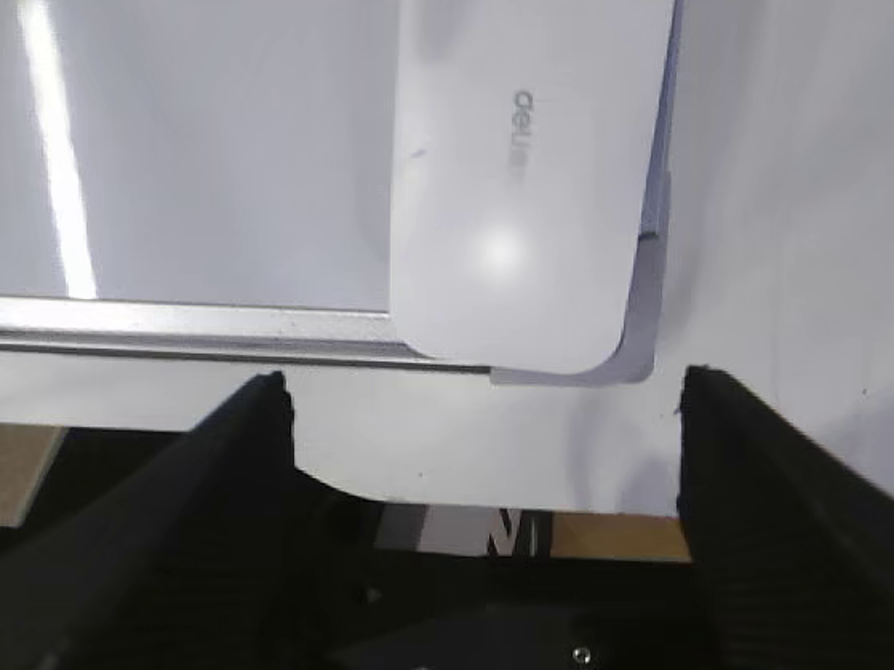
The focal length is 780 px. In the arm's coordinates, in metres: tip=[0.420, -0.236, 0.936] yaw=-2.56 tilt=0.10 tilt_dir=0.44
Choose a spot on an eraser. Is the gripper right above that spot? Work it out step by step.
Eraser: pixel (525, 125)
Going straight down, the gripper lands at: (507, 236)
Offset right in the image ≈ 0.004 m
Offset up in the image ≈ 0.027 m
Image right, in the arm's axes = (cos(yaw), sin(yaw)) = (cos(-2.56), sin(-2.56)) = (-0.836, -0.549)
Image up, in the arm's axes = (-sin(yaw), cos(yaw)) = (0.549, -0.836)
Move = offset right * image right + offset up * image up = 0.004 * (-0.836, -0.549) + 0.027 * (0.549, -0.836) = (0.011, -0.025) m
Goal = tip + move = (0.420, -0.236) + (0.011, -0.025) = (0.431, -0.261) m
Distance to move = sqrt(0.011^2 + (-0.025)^2) = 0.027 m
Lined up (within 0.02 m)? 0.027 >= 0.02, so no
